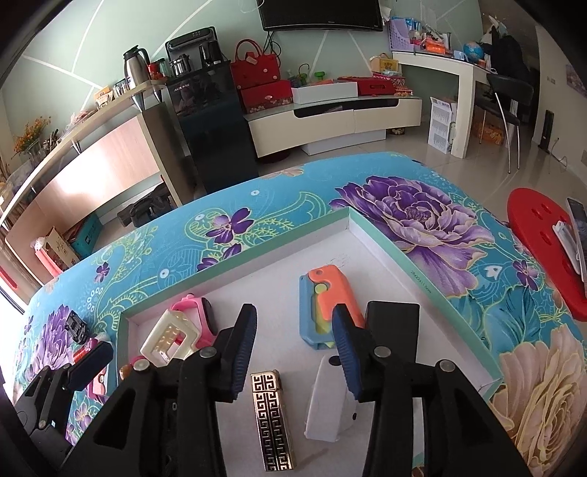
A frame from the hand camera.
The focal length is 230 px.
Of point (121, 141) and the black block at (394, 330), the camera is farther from point (121, 141).
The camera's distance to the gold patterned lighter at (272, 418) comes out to 4.9 inches.
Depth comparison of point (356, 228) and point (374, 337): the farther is point (356, 228).
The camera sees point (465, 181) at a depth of 39.6 inches.
